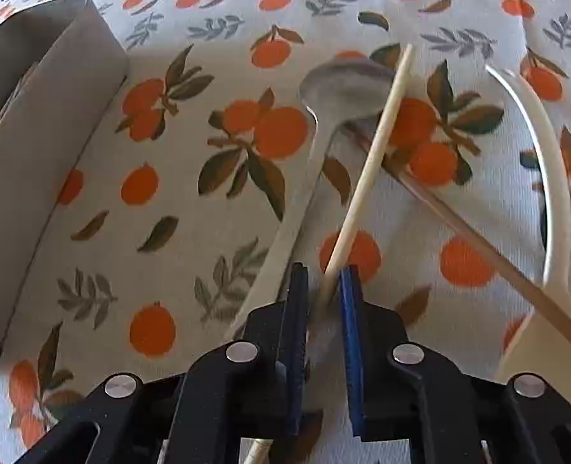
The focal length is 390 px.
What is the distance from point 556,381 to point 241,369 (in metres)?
0.099

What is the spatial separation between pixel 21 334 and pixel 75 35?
150mm

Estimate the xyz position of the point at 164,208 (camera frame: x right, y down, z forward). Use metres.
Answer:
(-0.052, -0.009, 0.163)

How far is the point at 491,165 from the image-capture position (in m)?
0.135

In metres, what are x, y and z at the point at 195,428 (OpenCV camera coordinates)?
(-0.017, 0.035, 0.063)

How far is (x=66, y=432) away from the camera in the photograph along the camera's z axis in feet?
0.193

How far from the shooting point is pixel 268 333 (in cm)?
9.3

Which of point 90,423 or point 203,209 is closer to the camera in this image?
point 90,423

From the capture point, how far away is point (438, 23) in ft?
0.561

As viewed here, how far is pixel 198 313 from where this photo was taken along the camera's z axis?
0.462 feet

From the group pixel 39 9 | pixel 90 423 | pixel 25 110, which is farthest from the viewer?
pixel 39 9

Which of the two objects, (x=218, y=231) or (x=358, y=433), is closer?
(x=358, y=433)

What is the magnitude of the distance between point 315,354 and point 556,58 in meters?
0.178

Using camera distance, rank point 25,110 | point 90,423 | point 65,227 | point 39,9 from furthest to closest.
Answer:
1. point 39,9
2. point 65,227
3. point 25,110
4. point 90,423

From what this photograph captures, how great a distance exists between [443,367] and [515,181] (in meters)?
0.091

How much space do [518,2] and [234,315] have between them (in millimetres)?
221

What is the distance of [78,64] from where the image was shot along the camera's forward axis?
0.558 feet

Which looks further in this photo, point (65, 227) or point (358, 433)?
point (65, 227)

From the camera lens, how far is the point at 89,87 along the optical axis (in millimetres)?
183

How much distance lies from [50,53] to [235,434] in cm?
18.1

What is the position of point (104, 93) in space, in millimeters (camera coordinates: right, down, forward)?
(-105, -75, 195)

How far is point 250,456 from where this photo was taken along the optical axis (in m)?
0.116

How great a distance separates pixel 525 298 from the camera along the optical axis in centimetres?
11.0
